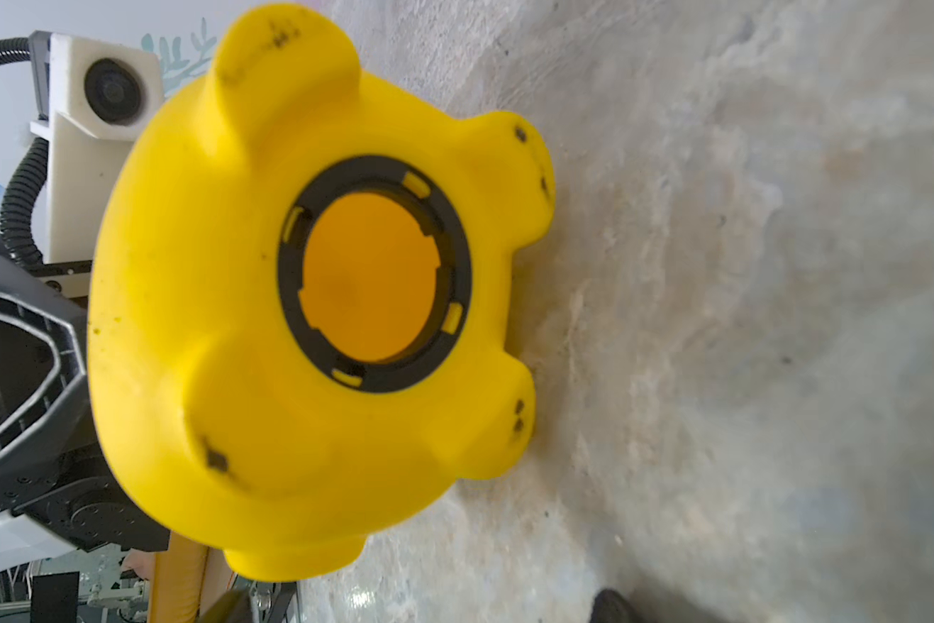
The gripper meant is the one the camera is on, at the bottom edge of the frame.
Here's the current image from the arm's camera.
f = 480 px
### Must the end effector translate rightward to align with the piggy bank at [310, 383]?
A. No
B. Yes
A. No

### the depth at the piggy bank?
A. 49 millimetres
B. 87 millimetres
B. 87 millimetres

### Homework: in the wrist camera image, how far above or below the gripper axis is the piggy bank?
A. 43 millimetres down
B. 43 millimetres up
B. 43 millimetres up

